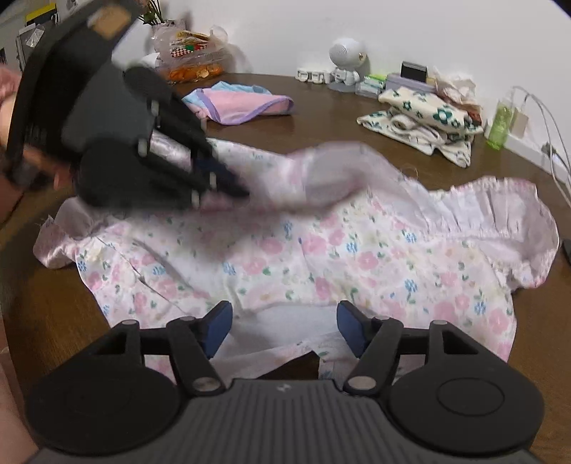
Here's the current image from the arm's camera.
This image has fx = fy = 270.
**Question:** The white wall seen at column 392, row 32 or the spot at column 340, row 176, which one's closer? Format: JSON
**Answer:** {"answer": "spot at column 340, row 176"}

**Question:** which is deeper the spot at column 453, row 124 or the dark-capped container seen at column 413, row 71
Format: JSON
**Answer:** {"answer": "dark-capped container seen at column 413, row 71"}

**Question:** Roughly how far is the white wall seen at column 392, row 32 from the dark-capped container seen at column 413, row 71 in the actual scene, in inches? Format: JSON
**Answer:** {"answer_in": 4.6}

